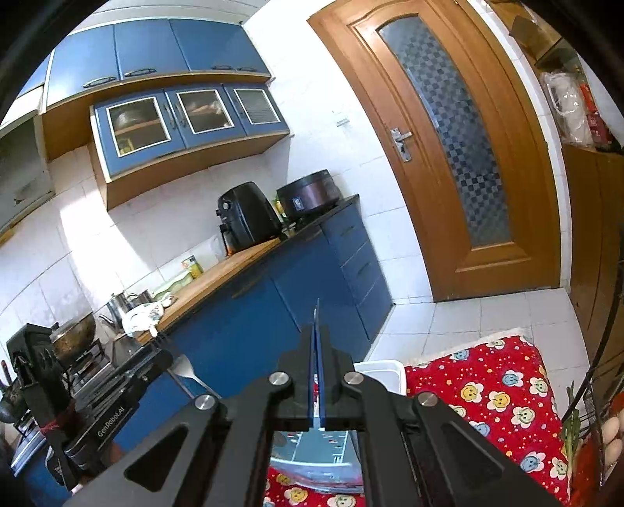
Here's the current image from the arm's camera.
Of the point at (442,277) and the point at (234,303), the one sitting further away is the point at (442,277).
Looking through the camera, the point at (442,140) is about 91.0cm away.
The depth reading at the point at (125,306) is 75.4cm.
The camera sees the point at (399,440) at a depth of 5.2cm.
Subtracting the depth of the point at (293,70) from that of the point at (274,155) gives 41.8cm.
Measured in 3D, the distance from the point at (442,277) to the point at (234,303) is 115.1cm.
